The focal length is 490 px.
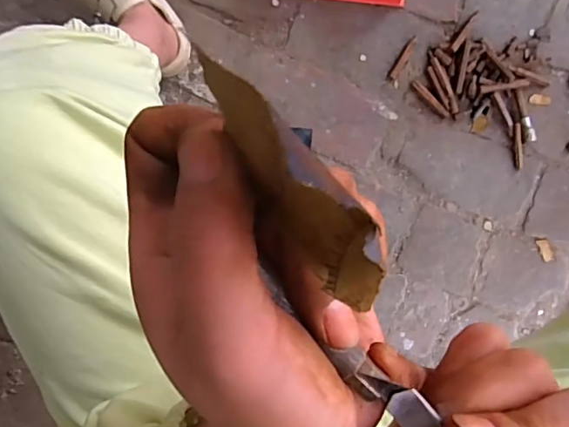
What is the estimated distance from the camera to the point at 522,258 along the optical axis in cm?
75.1

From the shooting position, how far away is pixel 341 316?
5.30 inches

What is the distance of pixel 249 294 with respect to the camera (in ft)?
0.409

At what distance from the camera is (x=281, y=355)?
12.5 cm

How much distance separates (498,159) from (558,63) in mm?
161

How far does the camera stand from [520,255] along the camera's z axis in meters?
0.751

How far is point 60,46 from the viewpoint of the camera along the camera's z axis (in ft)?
1.467

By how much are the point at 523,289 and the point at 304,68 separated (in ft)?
1.600

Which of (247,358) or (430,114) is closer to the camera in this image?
(247,358)

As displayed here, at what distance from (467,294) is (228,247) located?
721mm

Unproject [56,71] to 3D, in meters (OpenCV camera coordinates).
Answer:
(-0.184, -0.113, 0.427)

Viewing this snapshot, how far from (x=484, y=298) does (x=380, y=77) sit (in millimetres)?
383

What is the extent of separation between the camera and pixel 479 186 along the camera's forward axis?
75.8 cm

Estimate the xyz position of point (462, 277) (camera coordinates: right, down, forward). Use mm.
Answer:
(285, 104, 763)

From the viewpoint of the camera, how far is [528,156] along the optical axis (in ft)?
2.448

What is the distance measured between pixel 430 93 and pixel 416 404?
0.684 metres

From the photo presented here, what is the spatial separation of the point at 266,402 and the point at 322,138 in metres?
0.685

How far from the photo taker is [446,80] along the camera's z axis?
0.752 metres

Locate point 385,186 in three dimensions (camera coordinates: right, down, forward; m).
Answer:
(0.163, -0.040, 0.778)
